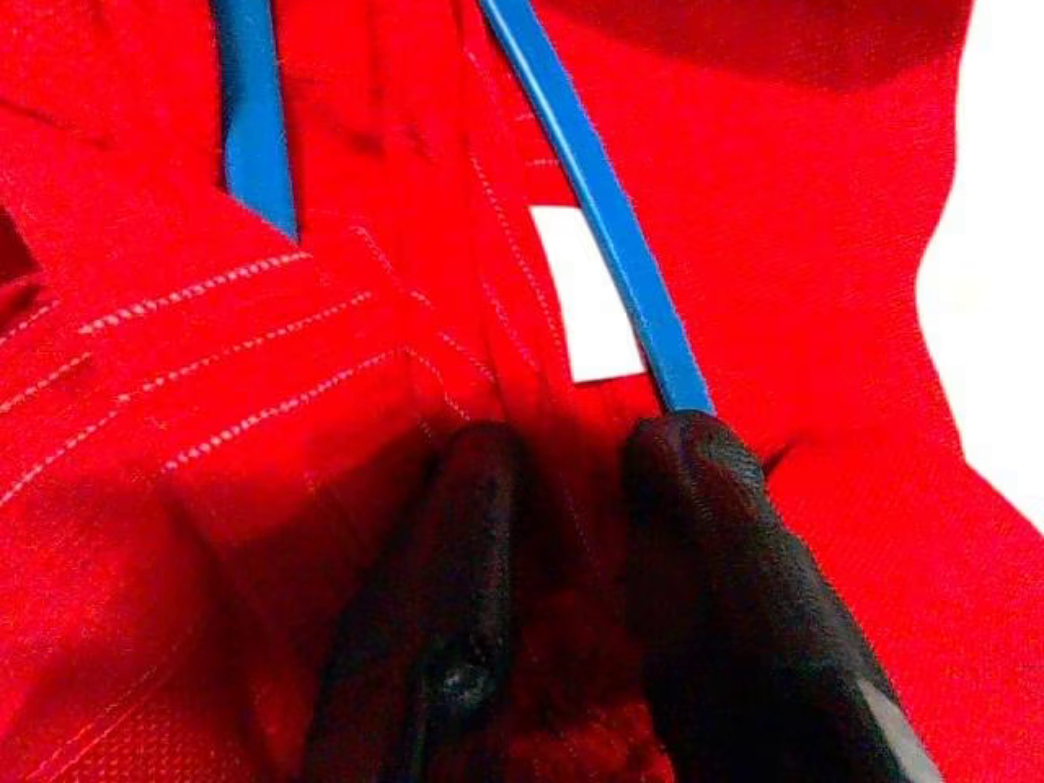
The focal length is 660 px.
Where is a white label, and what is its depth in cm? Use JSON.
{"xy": [599, 335], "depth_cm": 10.7}
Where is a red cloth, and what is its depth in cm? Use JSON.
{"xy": [222, 416], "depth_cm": 7.6}
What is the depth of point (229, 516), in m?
0.075
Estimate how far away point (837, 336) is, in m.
0.132
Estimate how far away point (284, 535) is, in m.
0.076
